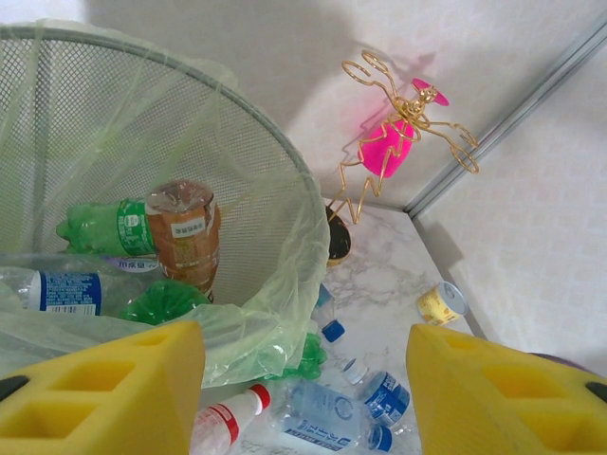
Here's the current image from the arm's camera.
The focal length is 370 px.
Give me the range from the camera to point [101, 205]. Around 38.4 cm.
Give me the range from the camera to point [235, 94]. Around 34.0 cm.
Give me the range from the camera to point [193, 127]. Around 35.4 cm.
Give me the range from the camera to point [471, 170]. Around 88.7 cm.
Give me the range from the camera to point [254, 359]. Around 18.0 cm.
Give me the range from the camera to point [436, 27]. Around 59.4 cm.
